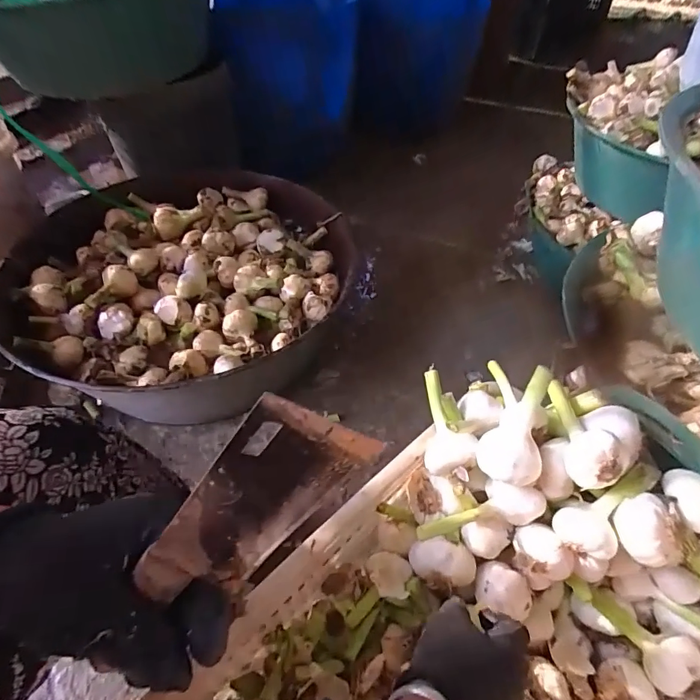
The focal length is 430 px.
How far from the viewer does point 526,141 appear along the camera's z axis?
148.7cm

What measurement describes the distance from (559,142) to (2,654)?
1745 mm

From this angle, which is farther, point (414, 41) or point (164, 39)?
point (414, 41)

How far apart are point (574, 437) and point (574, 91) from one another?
79.7 cm

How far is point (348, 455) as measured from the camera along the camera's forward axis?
0.16m

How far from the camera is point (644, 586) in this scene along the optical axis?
460 mm

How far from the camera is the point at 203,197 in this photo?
0.99m

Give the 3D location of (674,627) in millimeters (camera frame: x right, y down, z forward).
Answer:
(339, 290, 454)

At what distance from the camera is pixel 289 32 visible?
34.72 inches

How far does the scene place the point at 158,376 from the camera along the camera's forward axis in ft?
2.35

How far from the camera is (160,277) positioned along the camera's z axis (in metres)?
0.83

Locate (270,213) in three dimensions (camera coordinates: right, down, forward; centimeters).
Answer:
(-18.0, -30.8, 98.3)

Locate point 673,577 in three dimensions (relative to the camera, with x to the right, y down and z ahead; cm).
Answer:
(33.3, 23.4, 44.6)

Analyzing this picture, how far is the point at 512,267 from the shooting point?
1.13m

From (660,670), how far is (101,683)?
0.66 meters

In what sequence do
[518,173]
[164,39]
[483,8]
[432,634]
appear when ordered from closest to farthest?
1. [432,634]
2. [164,39]
3. [483,8]
4. [518,173]

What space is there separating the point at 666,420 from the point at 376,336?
64.3cm

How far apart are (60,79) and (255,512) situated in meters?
0.89

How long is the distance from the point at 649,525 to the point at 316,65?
102.5 centimetres

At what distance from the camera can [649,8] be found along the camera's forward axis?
1849 mm

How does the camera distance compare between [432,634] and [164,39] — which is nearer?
[432,634]

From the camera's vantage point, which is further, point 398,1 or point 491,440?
point 398,1

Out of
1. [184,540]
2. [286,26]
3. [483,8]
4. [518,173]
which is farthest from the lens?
[518,173]
